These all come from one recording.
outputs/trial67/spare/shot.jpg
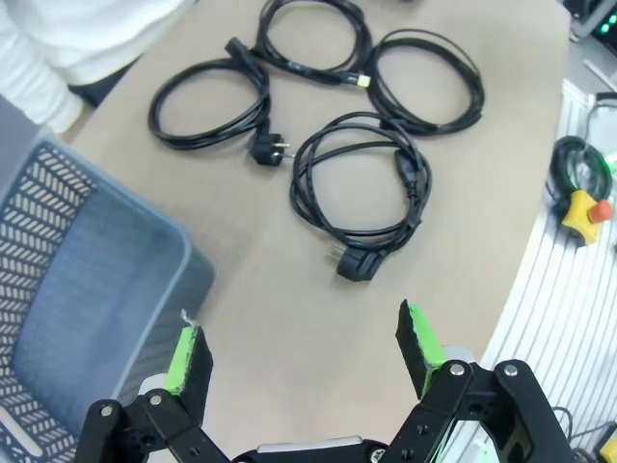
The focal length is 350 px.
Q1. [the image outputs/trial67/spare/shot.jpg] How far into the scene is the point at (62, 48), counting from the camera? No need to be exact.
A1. 37 cm

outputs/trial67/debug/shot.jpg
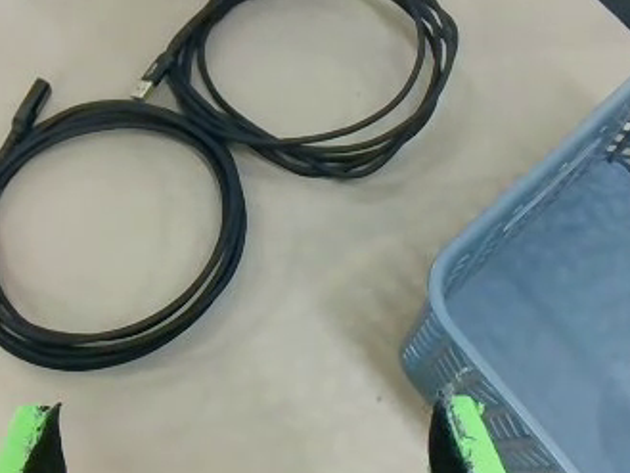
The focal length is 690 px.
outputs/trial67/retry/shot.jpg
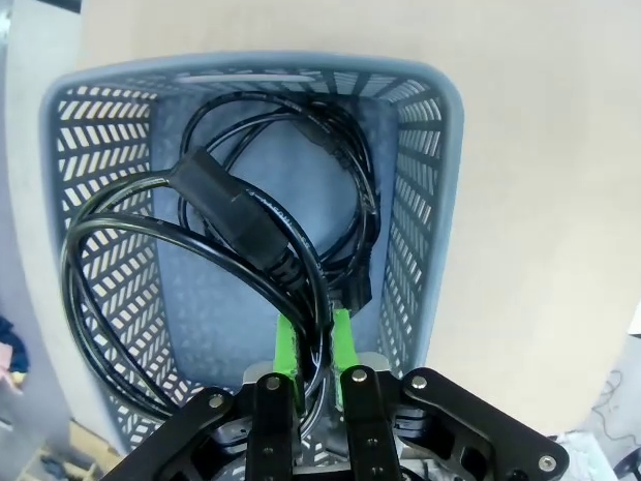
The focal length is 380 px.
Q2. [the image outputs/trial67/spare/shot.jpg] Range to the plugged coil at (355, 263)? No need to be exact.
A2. 35 cm

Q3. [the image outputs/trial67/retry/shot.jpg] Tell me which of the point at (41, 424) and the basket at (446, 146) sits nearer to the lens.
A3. The basket at (446, 146)

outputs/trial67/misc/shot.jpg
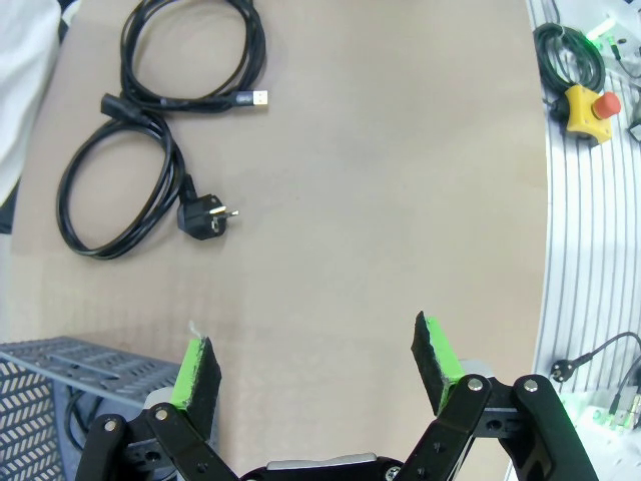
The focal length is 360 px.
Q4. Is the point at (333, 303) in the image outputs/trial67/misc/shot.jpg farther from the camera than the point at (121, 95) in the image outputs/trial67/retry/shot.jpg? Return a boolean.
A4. True

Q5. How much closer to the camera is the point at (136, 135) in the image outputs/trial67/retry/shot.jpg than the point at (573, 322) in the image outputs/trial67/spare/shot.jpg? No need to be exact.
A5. 24 cm

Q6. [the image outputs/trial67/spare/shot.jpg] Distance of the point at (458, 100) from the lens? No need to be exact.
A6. 43 cm

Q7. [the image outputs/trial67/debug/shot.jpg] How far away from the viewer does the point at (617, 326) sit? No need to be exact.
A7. 39 cm

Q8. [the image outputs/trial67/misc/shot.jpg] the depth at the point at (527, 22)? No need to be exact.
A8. 34 cm

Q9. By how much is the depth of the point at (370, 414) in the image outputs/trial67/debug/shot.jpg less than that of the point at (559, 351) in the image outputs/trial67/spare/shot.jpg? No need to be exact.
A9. 12 cm

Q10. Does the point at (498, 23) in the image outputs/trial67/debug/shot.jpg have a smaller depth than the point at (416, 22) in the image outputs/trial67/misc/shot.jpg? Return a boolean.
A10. False

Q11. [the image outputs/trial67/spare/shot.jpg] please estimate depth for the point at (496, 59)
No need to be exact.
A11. 45 cm

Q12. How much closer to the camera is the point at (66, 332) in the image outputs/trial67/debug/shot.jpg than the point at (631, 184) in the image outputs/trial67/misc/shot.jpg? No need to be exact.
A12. 11 cm

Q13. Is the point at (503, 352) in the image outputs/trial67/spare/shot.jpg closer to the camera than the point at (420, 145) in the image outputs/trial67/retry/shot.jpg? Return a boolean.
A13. False

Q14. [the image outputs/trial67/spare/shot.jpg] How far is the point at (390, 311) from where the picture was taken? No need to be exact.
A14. 36 cm

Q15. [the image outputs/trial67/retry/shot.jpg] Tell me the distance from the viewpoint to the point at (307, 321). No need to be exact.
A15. 14 cm

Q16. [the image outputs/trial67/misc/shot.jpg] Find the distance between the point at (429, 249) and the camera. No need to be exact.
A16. 32 cm

